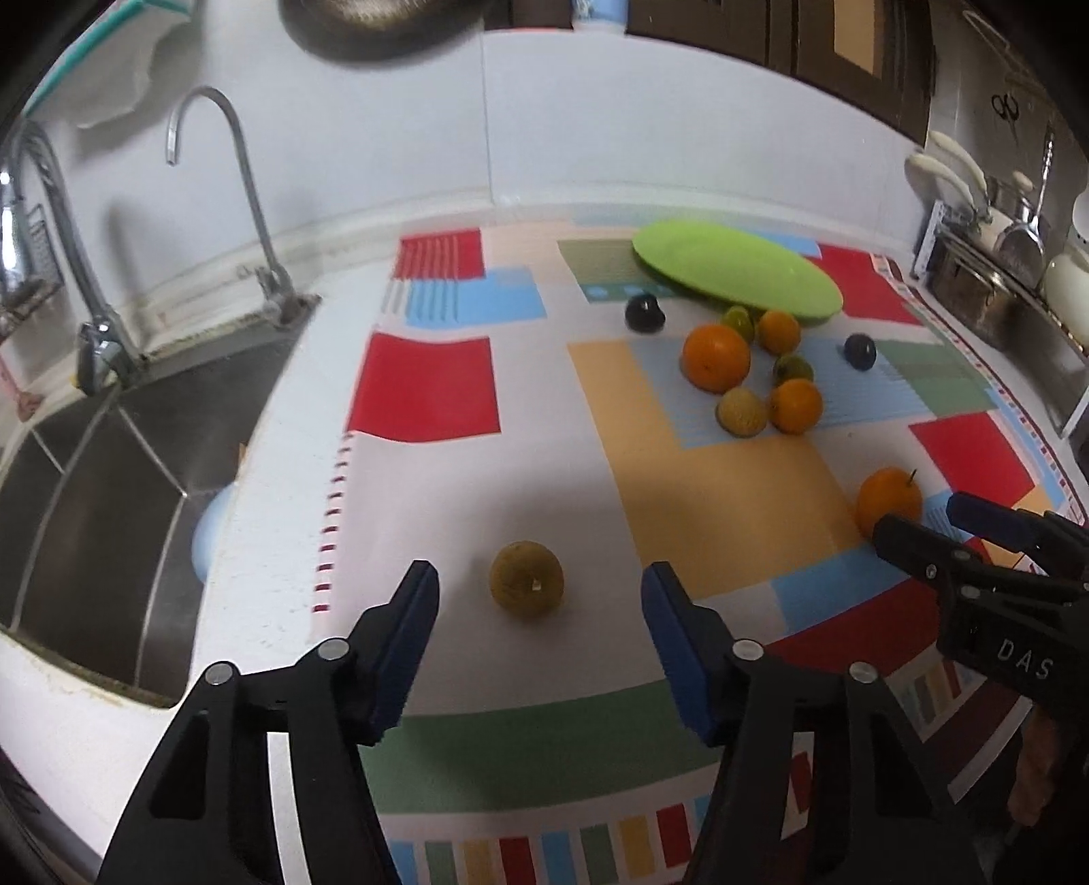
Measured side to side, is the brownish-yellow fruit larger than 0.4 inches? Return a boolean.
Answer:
true
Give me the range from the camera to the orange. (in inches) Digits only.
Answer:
5.7
